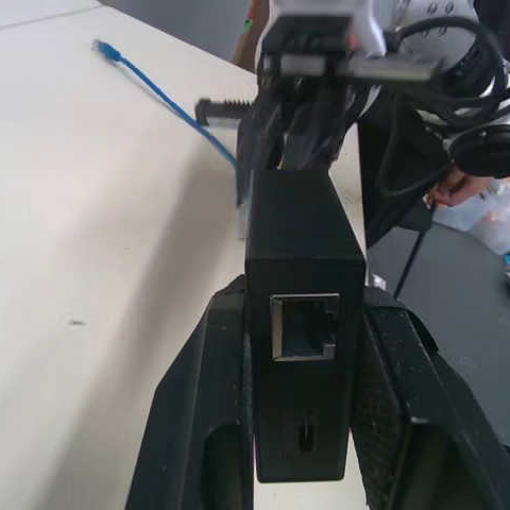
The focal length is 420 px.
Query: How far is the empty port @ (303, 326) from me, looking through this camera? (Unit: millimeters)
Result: 73 mm from the camera.
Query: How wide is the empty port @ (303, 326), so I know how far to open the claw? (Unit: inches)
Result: 0.4 in, roughly.
